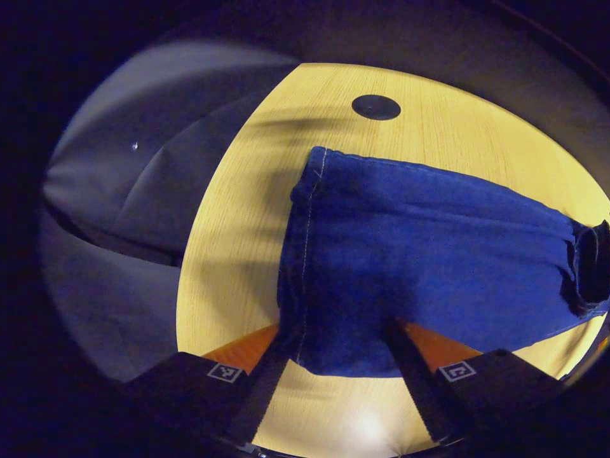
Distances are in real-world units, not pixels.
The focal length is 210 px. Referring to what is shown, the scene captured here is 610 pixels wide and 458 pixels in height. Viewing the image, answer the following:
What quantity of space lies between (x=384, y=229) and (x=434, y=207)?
5.2 cm

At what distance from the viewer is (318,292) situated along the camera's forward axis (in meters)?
0.15

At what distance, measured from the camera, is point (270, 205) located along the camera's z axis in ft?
0.59

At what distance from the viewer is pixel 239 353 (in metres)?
0.09

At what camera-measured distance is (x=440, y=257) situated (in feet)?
0.44

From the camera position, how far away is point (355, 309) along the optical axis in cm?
13.8

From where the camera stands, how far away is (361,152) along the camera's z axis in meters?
0.18

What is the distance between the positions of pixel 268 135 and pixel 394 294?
0.703 feet

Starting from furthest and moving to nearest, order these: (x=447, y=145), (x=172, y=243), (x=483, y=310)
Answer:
(x=172, y=243) > (x=447, y=145) > (x=483, y=310)

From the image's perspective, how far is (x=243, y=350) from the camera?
9.8cm

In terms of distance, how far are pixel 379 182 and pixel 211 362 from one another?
184mm

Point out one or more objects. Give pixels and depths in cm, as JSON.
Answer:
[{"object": "jeans", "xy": [431, 254], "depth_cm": 13.7}, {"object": "table", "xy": [241, 242], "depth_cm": 17.7}, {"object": "black round cap", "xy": [375, 107], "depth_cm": 18.8}]

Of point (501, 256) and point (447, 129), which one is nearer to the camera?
point (501, 256)

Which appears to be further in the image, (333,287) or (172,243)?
(172,243)

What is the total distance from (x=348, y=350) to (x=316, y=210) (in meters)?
0.13

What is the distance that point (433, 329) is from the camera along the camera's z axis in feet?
0.40

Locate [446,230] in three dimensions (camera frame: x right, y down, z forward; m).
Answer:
(0.117, 0.001, 0.140)

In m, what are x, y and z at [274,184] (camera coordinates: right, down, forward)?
(-0.030, -0.047, 0.185)
